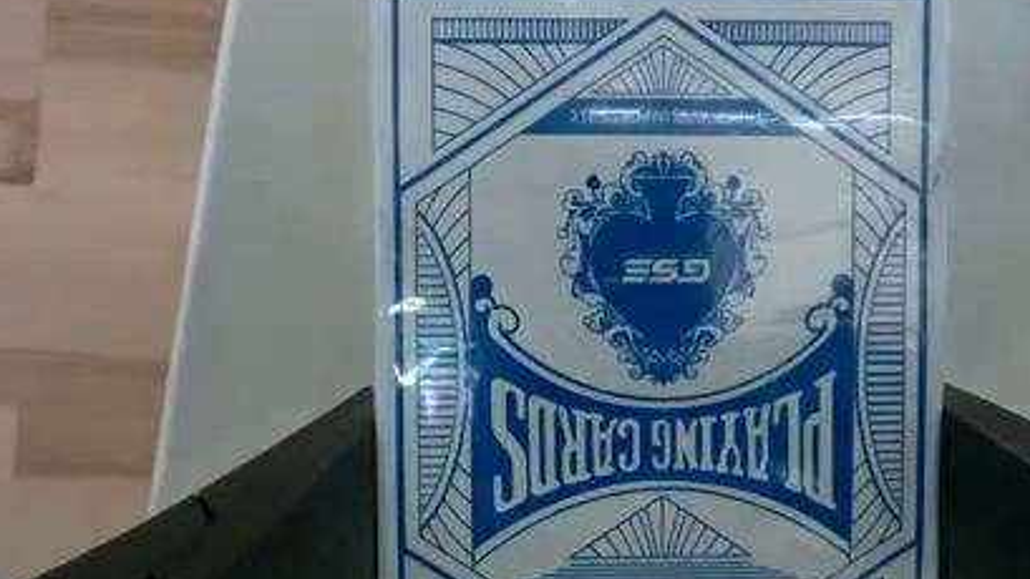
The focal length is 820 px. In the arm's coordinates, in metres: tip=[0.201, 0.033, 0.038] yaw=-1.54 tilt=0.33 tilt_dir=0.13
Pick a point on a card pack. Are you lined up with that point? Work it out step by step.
Card pack: pixel (666, 331)
Spot straight below the gripper: (670, 431)
Offset right in the picture ≈ -0.001 m
Offset up in the picture ≈ 0.014 m
Picture right, in the arm's axes = (cos(yaw), sin(yaw)) = (cos(-1.54), sin(-1.54)) = (0.031, -1.000)
Picture up, in the arm's axes = (-sin(yaw), cos(yaw)) = (1.000, 0.031)
Move = offset right · picture right + offset up · picture up = -0.001 · (0.031, -1.000) + 0.014 · (1.000, 0.031) = (0.014, 0.001) m
Target = tip + move = (0.201, 0.033) + (0.014, 0.001) = (0.215, 0.034) m
Length of the move = √(0.014² + 0.001²) = 0.014 m
Lined up (within 0.02 m)? 0.014 < 0.02, so yes
